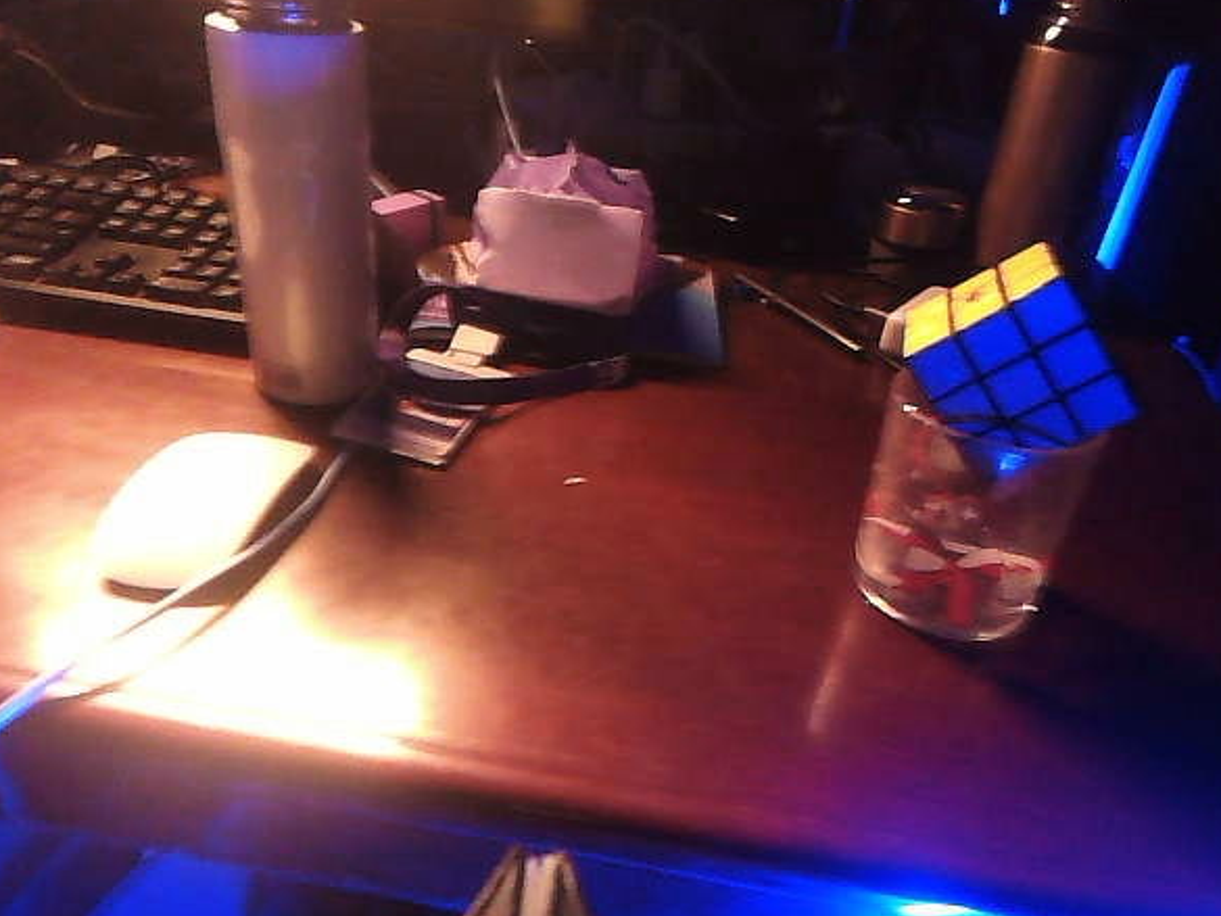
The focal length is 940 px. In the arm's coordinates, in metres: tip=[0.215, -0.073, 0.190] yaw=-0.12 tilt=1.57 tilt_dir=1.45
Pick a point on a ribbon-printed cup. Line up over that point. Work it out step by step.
Ribbon-printed cup: pixel (952, 549)
Going straight down, the gripper lands: below the image
Error right in the image ≈ 0.133 m
Error up in the image ≈ 0.236 m
Image right, in the arm's axes = (cos(yaw), sin(yaw)) = (cos(-0.12), sin(-0.12)) = (0.993, -0.120)
Image up, in the arm's axes = (-sin(yaw), cos(yaw)) = (0.120, 0.993)
Move = error right × image right + error up × image up = 0.133 × (0.993, -0.120) + 0.236 × (0.120, 0.993) = (0.160, 0.218) m
Goal = tip + move = (0.215, -0.073) + (0.160, 0.218) = (0.375, 0.145) m
Length of the move = √(0.160² + 0.218²) = 0.270 m
Lined up to begin with (within 0.02 m)? 0.270 ≥ 0.02, so no
